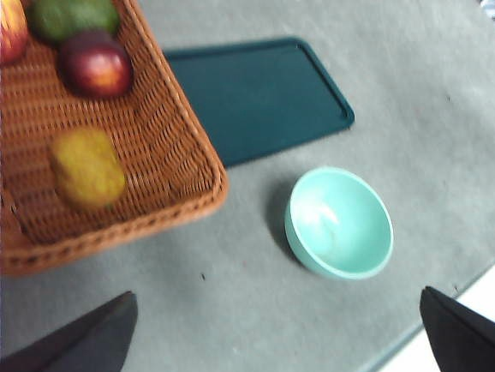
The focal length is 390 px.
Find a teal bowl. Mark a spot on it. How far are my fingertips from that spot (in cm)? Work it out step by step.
Where the fingertips would meet: at (283, 299), depth ≈ 12.3 cm
Teal bowl: at (340, 223), depth ≈ 45.9 cm
Forward = object depth - fingertip depth = 45.9 - 12.3 = 33.6 cm
Right of the fingertips ≈ 7.0 cm
Down from the fingertips ≈ -1.0 cm
Distance = √(forward² + right² + down²) = √(33.6² + 7.0² + (-1.0)²) = 34.3 cm
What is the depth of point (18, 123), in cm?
34.9
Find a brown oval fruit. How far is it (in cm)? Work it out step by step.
Position in the image: (88, 167)
Edge pixels: (73, 128), (100, 208)
Size in the image = √((100 - 73)² + (208 - 128)²) = 84 px
True size ≈ 6.9 cm
Distance = focal length · true size / size in the image = 390 · 6.9 / 84 = 32.0 cm
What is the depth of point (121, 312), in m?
0.112
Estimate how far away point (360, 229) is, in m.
0.445
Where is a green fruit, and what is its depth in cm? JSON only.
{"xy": [73, 17], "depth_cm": 36.5}
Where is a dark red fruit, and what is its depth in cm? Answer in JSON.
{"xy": [95, 65], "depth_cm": 35.0}
